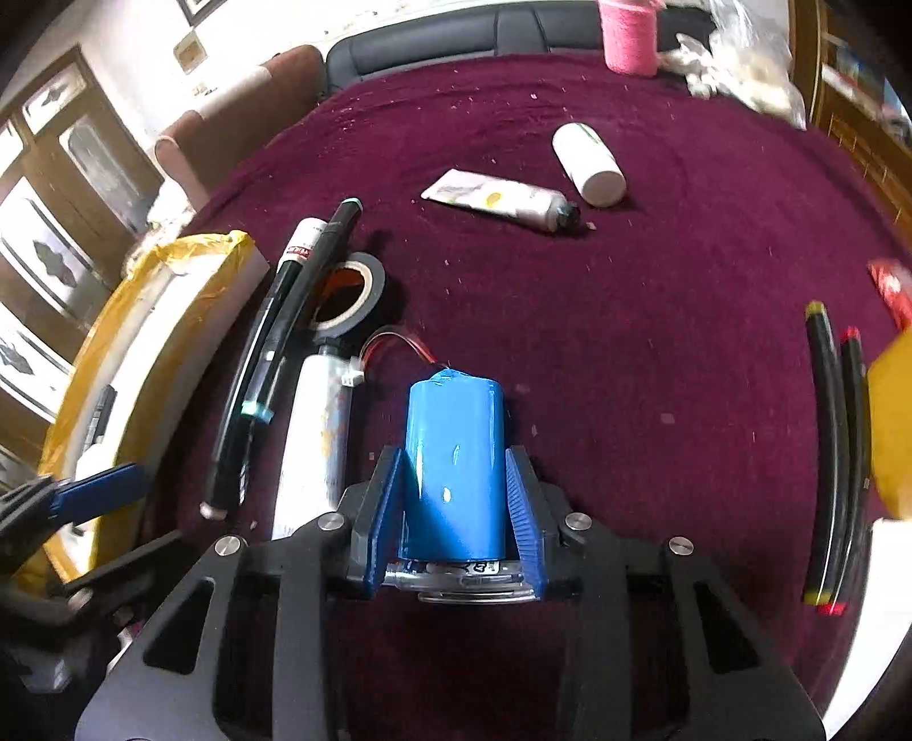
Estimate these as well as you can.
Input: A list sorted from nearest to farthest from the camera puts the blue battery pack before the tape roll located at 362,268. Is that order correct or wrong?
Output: correct
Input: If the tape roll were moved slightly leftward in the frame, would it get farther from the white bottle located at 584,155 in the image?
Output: yes
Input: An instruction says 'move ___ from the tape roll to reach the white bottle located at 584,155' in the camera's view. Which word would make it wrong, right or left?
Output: left
